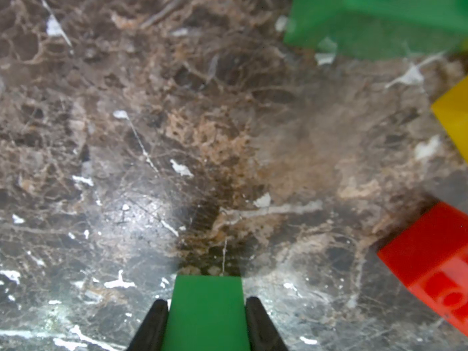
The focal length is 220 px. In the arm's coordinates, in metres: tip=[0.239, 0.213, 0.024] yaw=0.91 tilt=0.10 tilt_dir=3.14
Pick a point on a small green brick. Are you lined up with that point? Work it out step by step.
Small green brick: pixel (206, 330)
Going straight down, the gripper lands at: (208, 310)
Gap right in the picture ≈ 0.000 m
Gap up in the picture ≈ 0.004 m
Picture right, in the arm's axes = (cos(yaw), sin(yaw)) = (cos(0.91), sin(0.91)) = (0.614, 0.790)
Picture up, in the arm's axes = (-sin(yaw), cos(yaw)) = (-0.790, 0.614)
Move = gap right × picture right + gap up × picture up = 0.000 × (0.614, 0.790) + 0.004 × (-0.790, 0.614) = (-0.003, 0.002) m
Target = tip + move = (0.239, 0.213) + (-0.003, 0.002) = (0.236, 0.215) m
Distance to move = √((-0.003)² + 0.002²) = 0.004 m
Lined up (within 0.02 m)? 0.004 < 0.02, so yes
